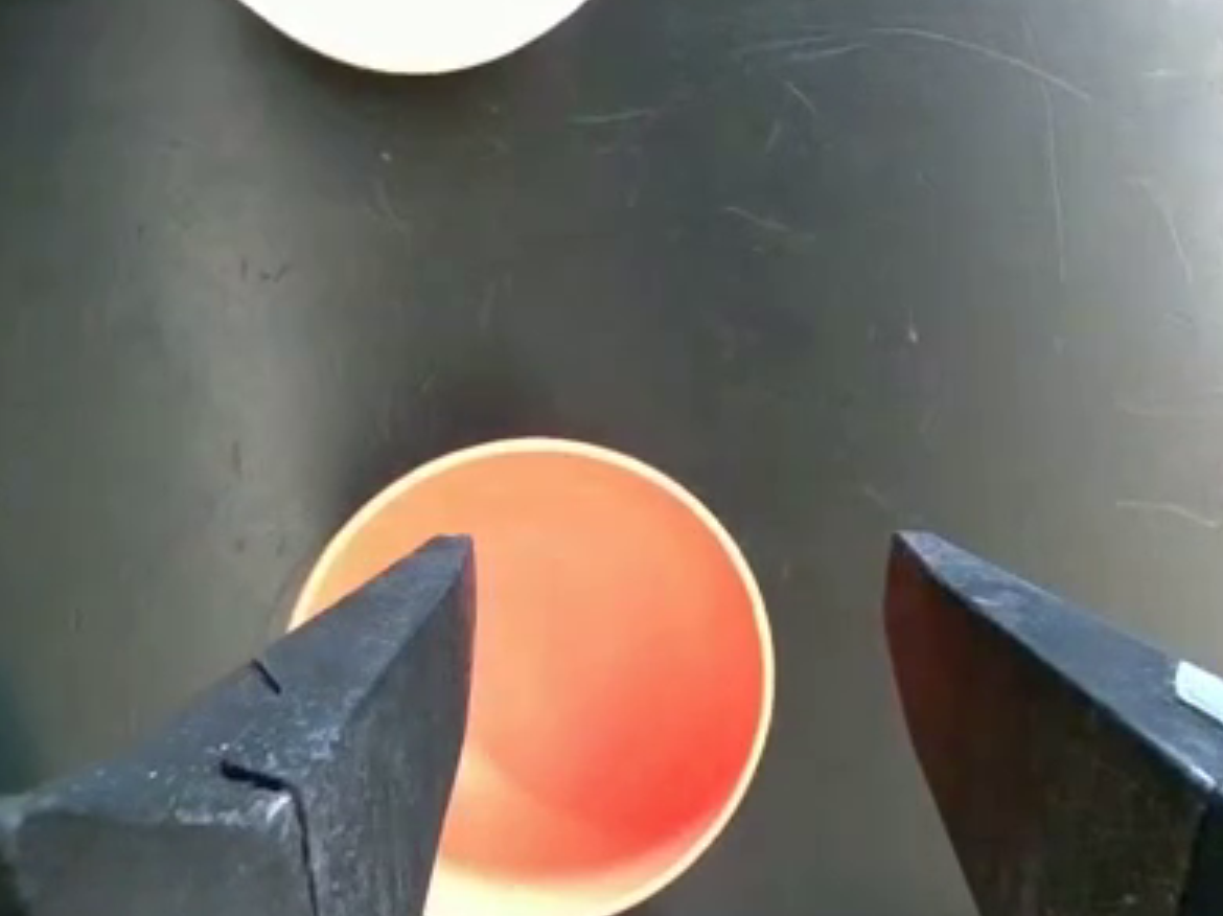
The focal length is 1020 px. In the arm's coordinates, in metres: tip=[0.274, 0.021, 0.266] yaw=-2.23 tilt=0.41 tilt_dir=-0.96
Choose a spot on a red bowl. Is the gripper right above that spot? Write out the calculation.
Red bowl: at (537, 688)
Going straight down, the gripper lands at: (560, 494)
Offset right in the picture: about -0.006 m
Offset up in the picture: about -0.071 m
Picture right, in the arm's axes = (cos(yaw), sin(yaw)) = (cos(-2.23), sin(-2.23)) = (-0.612, -0.790)
Picture up, in the arm's axes = (-sin(yaw), cos(yaw)) = (0.790, -0.612)
Move = offset right * picture right + offset up * picture up = -0.006 * (-0.612, -0.790) + (-0.071) * (0.790, -0.612) = (-0.052, 0.048) m
Target = tip + move = (0.274, 0.021) + (-0.052, 0.048) = (0.222, 0.069) m
Distance to move = sqrt((-0.052)^2 + 0.048^2) = 0.071 m
Lined up (within 0.02 m)? 0.071 >= 0.02, so no
